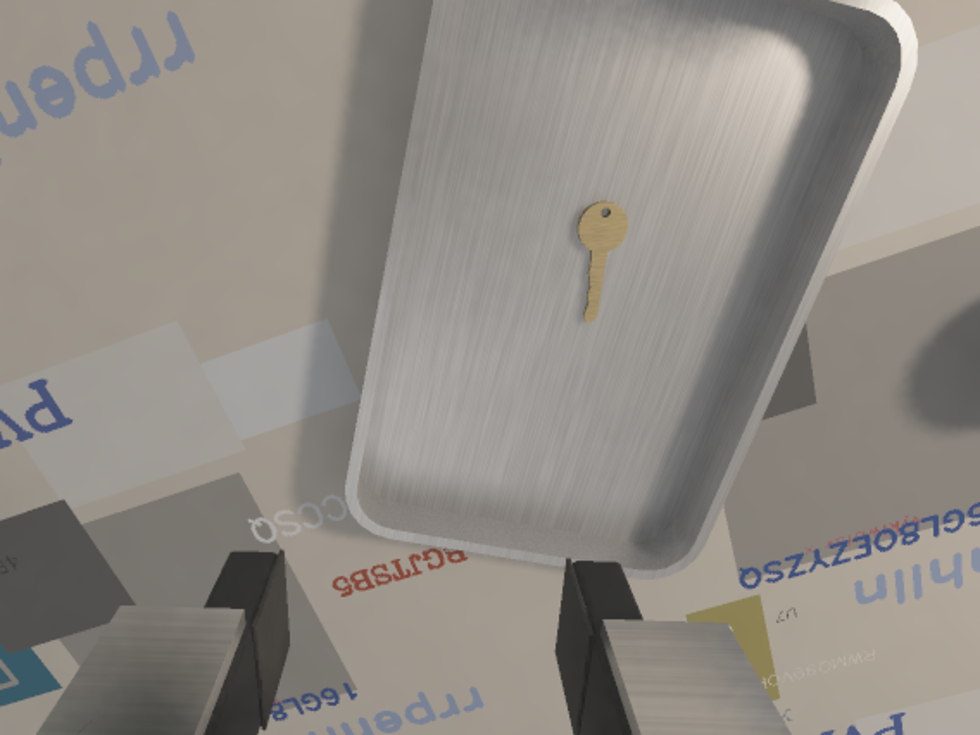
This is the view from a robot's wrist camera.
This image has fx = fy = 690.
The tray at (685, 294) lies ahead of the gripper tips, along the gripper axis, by 197 millimetres.
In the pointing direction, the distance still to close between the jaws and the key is 191 millimetres.
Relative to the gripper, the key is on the right.
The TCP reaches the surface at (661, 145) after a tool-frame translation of 93 millimetres to the right, 77 millimetres up and 194 millimetres forward.
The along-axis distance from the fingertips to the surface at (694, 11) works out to 193 millimetres.
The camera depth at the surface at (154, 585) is 374 millimetres.
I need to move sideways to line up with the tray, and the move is 113 millimetres to the right.
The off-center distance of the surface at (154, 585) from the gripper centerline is 149 millimetres to the left.
